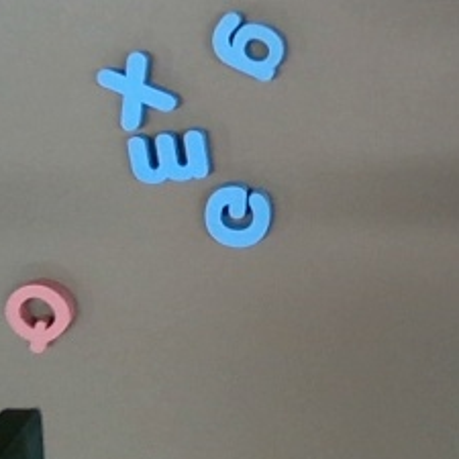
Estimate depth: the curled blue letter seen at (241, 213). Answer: around 38.7cm
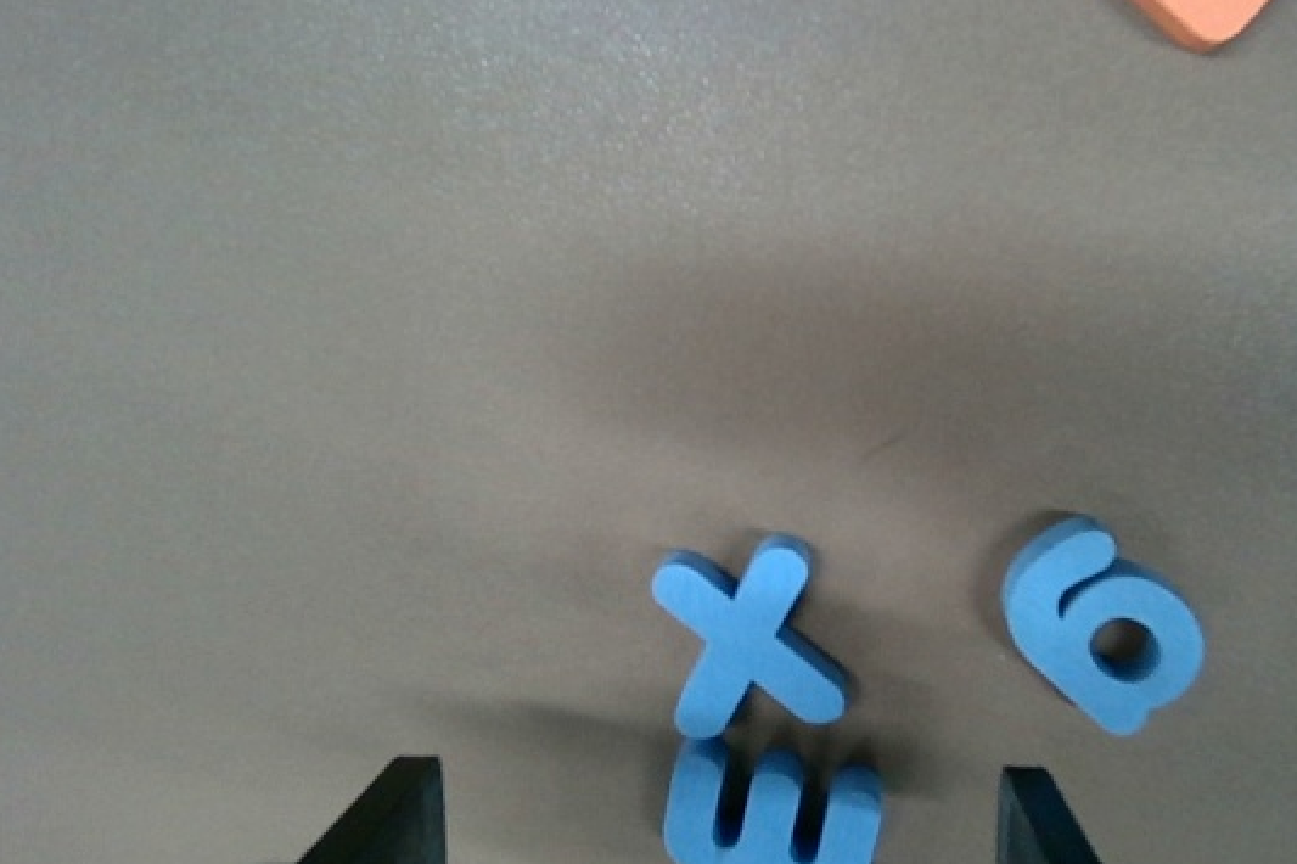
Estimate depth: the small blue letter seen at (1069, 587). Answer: around 15.2cm
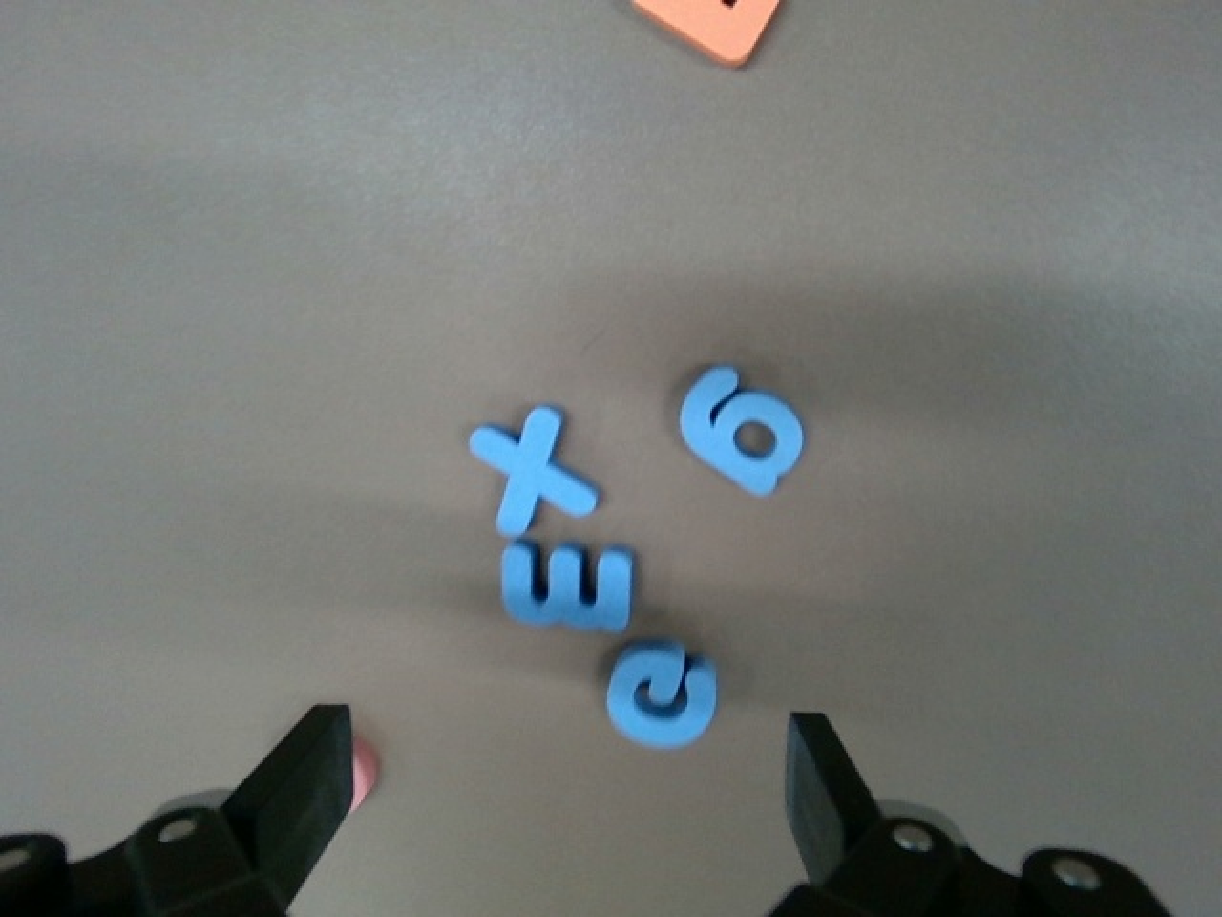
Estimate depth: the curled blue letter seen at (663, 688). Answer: around 21.6cm
